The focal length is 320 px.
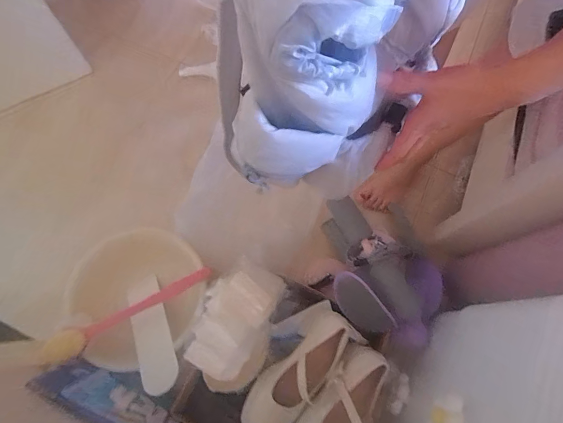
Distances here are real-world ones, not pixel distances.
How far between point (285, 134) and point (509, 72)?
0.20 m

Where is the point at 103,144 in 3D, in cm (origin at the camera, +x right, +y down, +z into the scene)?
(-48.5, -18.3, 90.2)

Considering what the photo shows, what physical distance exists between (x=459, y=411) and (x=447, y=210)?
1.628 feet

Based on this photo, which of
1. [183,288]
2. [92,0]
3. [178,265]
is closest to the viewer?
[183,288]

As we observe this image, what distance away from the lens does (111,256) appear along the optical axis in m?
0.80

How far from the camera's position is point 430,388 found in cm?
51.7

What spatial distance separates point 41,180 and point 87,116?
0.21m

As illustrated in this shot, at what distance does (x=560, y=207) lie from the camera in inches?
17.49

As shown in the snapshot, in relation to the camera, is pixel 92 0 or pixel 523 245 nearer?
pixel 523 245

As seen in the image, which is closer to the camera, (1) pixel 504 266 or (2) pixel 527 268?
(2) pixel 527 268

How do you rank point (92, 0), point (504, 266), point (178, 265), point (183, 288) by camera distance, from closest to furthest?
point (504, 266) < point (183, 288) < point (178, 265) < point (92, 0)

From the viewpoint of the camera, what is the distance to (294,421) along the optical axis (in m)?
0.55

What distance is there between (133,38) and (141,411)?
1.02 m

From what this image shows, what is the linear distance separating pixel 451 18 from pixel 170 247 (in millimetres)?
688

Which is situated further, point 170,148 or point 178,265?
point 170,148

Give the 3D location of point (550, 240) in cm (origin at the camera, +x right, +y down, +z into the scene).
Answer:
(39.2, 4.2, 45.6)

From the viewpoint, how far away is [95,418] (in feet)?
1.75

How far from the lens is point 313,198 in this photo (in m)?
0.80

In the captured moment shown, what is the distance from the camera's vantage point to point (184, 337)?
2.103 ft

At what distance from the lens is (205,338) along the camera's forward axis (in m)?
0.52

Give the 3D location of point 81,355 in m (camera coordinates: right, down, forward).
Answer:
(-0.365, 0.264, 0.605)

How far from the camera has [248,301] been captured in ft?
1.65

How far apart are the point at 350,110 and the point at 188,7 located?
1077mm
